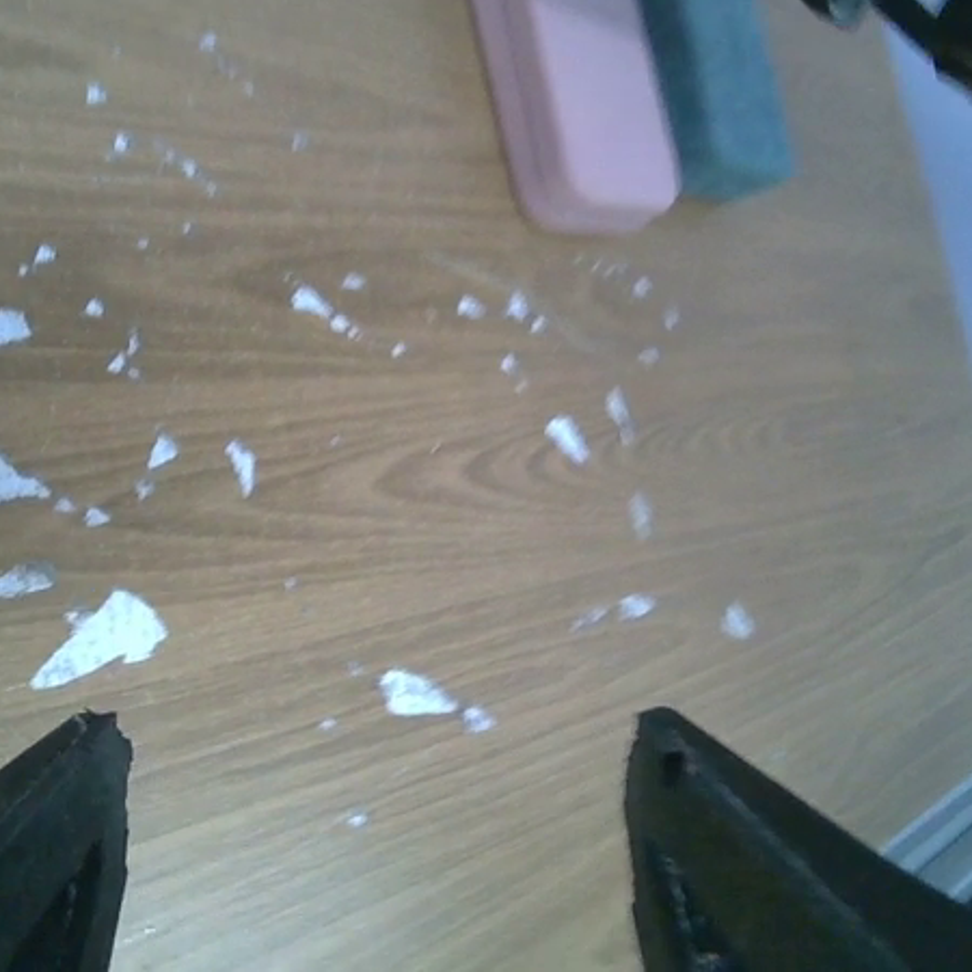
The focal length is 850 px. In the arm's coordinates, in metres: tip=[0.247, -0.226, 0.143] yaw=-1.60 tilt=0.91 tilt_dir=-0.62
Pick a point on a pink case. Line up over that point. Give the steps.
Pink case: pixel (567, 48)
Spot straight below the gripper: (49, 732)
Offset right in the picture: about 0.156 m
Offset up in the picture: about 0.241 m
Picture right, in the arm's axes = (cos(yaw), sin(yaw)) = (cos(-1.60), sin(-1.60)) = (-0.029, -1.000)
Picture up, in the arm's axes = (-sin(yaw), cos(yaw)) = (1.000, -0.029)
Move = offset right * picture right + offset up * picture up = 0.156 * (-0.029, -1.000) + 0.241 * (1.000, -0.029) = (0.236, -0.163) m
Goal = tip + move = (0.247, -0.226) + (0.236, -0.163) = (0.483, -0.389) m
Distance to move = sqrt(0.236^2 + (-0.163)^2) = 0.287 m
Lined up already (within 0.02 m)? 0.287 >= 0.02, so no
